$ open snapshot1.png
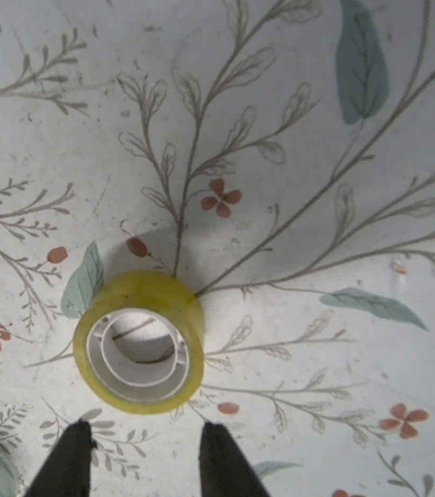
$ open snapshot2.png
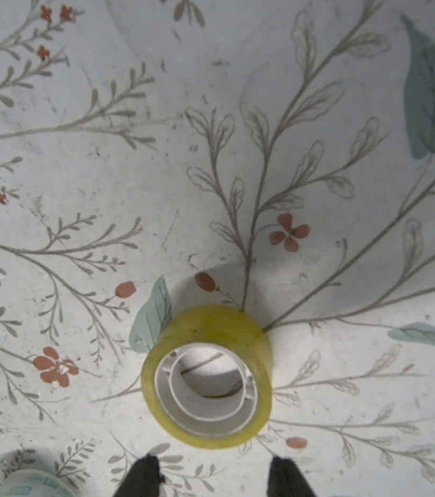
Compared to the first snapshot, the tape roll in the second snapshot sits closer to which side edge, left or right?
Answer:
right
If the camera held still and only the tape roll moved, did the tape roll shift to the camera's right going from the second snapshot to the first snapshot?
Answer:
no
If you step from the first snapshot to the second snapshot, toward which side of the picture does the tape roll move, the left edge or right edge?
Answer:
right edge
